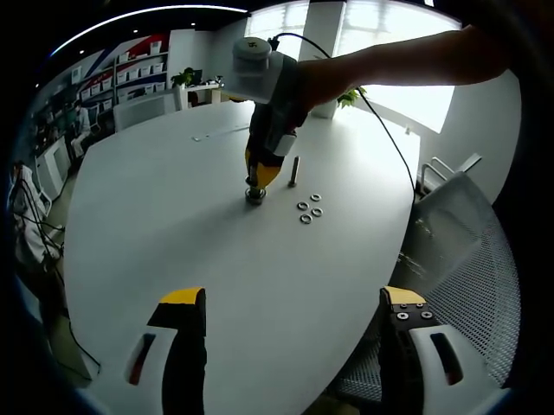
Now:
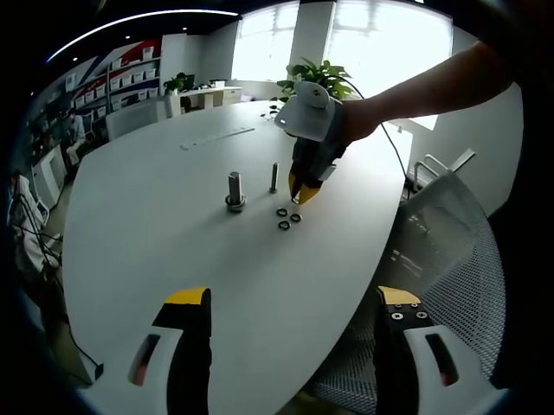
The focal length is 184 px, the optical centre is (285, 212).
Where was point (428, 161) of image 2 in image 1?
[435, 163]
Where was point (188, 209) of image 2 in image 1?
[203, 201]
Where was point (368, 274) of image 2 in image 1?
[387, 271]
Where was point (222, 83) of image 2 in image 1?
hidden
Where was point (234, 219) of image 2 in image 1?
[252, 212]
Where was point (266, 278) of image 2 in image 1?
[289, 274]
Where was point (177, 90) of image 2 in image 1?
[184, 84]
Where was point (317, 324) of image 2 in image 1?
[342, 320]
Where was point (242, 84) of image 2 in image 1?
hidden
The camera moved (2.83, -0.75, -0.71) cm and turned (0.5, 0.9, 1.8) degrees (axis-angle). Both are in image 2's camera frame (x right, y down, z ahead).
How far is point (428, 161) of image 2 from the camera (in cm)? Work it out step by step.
Match in image 1: (435, 163)
Lens distortion: too large to triangulate
Estimated depth ≈ 168.6 cm
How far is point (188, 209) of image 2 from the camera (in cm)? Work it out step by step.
Match in image 1: (203, 201)
Lens distortion: too large to triangulate
Estimated depth ≈ 29.4 cm
